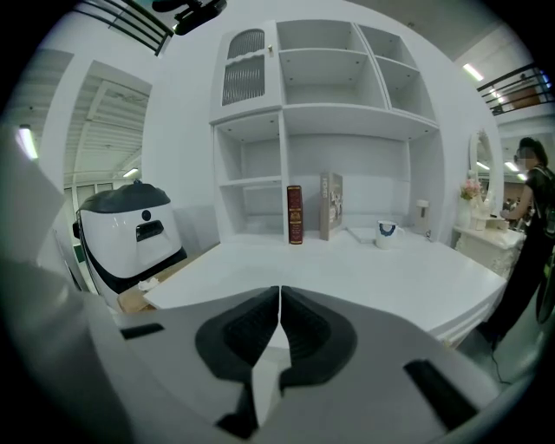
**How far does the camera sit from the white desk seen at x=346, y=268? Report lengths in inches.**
12.9 in.

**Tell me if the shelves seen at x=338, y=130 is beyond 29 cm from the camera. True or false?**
True

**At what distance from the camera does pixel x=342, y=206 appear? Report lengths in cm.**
I'd say 63.3 cm.

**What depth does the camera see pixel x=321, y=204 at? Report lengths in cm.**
Around 52.1 cm.

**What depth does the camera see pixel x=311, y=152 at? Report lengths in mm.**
Pixel x=311, y=152 sits about 637 mm away.

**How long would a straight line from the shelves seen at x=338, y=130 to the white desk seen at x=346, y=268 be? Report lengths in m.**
It's about 0.633 m.

